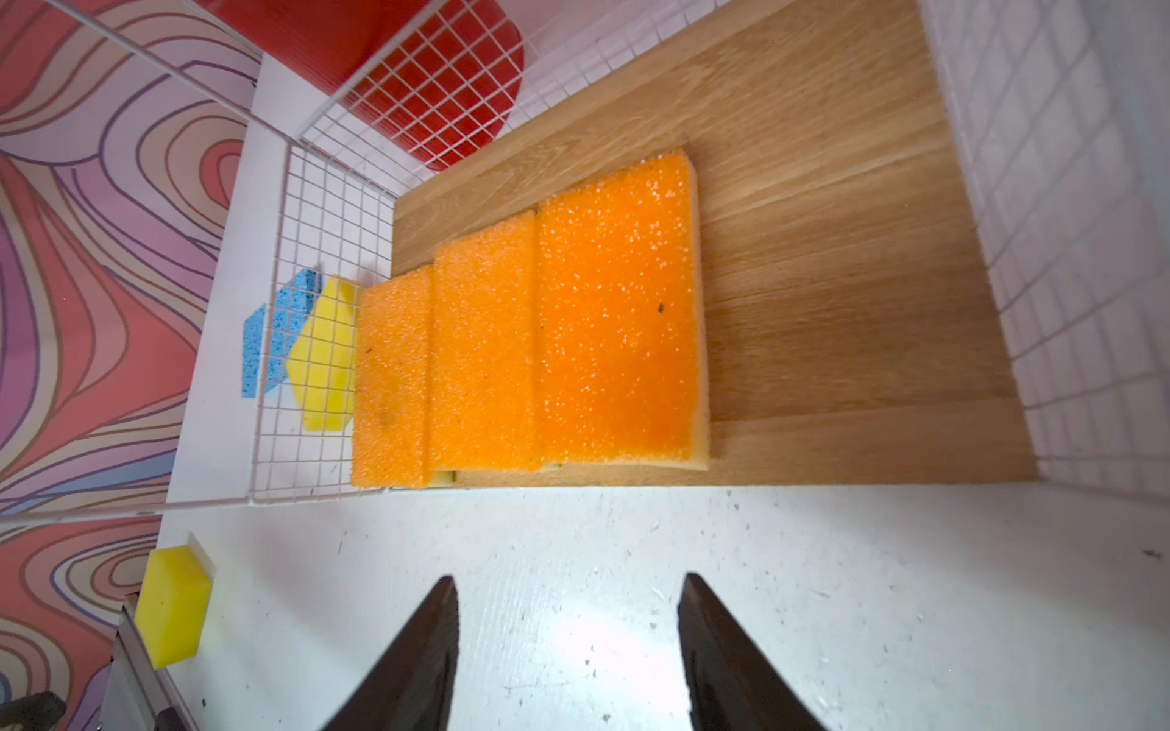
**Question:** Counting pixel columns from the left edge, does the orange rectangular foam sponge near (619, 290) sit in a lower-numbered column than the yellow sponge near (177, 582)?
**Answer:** No

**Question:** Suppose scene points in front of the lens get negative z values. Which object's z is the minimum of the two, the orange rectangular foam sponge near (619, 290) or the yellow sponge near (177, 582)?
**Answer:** The yellow sponge

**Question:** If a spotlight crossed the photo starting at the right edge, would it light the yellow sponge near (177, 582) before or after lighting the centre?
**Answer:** After

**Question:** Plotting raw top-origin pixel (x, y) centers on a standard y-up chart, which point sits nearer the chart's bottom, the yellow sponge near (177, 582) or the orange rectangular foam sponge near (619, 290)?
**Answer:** The orange rectangular foam sponge

